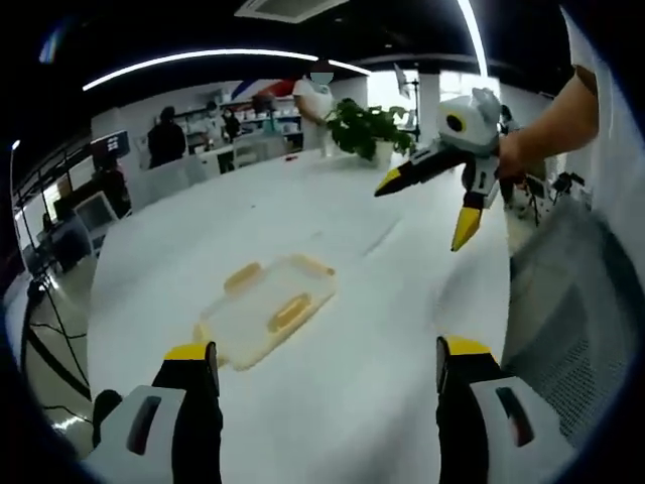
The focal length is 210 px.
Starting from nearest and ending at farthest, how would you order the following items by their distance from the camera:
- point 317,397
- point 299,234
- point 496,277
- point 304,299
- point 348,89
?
1. point 317,397
2. point 304,299
3. point 496,277
4. point 299,234
5. point 348,89

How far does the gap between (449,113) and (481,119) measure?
3.9 centimetres

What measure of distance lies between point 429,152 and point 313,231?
0.251 meters

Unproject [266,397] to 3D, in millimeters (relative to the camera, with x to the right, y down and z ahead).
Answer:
(-57, 145, 156)

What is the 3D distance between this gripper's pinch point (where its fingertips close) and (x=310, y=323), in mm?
118

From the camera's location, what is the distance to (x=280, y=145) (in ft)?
8.674

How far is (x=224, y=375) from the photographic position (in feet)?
0.562

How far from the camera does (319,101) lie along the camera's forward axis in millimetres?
1493

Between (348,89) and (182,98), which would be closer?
(182,98)

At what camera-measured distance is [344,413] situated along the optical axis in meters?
0.142

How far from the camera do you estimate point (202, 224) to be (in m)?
0.480

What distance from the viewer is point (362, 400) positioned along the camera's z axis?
152 millimetres

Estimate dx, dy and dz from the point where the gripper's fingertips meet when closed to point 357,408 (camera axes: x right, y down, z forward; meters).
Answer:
(0.029, 0.096, 0.021)

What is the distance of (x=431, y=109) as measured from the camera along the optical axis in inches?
167.80

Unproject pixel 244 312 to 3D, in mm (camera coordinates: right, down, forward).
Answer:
(-105, 87, 246)

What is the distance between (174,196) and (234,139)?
2.155 m

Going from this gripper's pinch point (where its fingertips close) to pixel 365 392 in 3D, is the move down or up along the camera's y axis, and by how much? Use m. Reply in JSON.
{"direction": "down", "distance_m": 0.087}

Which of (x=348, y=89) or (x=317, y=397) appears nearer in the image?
(x=317, y=397)

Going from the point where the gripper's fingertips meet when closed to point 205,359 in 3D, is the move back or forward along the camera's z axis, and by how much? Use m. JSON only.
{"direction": "back", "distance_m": 0.050}

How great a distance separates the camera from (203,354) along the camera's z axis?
7.8 centimetres

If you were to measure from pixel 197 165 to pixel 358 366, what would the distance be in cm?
114.0

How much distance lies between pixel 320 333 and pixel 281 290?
8.5 centimetres

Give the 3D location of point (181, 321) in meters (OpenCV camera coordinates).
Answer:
(-0.200, 0.107, 0.228)

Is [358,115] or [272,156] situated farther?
[272,156]

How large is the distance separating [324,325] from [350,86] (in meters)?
6.803

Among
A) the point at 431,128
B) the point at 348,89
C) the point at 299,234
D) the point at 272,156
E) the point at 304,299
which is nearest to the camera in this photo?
the point at 304,299

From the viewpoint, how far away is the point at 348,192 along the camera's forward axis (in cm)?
58.9
